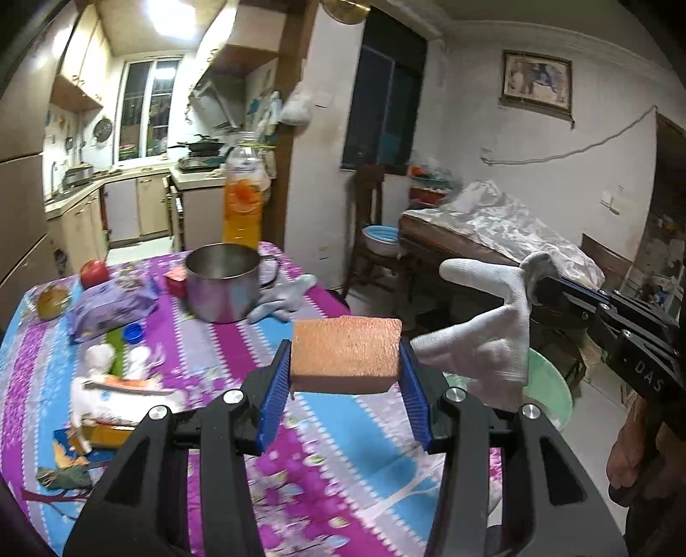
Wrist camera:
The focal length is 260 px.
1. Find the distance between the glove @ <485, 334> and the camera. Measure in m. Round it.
The camera is 0.14 m from the glove @ <485, 334>.
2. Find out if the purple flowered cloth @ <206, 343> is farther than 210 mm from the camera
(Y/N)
Y.
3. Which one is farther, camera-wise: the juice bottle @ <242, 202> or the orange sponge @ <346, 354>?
The juice bottle, I'd say.
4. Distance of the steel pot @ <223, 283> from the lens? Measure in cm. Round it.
Maybe 36 cm.
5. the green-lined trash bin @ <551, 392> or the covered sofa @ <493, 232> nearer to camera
The green-lined trash bin, by the look of it.
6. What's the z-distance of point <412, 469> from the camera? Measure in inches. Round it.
Its depth is about 9 in.
